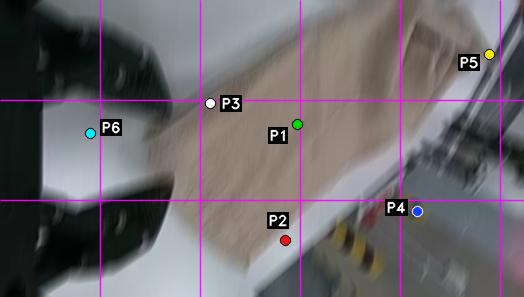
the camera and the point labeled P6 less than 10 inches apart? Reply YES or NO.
YES
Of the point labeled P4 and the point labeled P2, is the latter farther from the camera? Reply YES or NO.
NO
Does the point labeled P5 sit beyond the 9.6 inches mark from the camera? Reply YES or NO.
YES
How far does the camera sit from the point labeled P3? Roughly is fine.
9 inches
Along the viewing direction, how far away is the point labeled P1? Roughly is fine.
13 inches
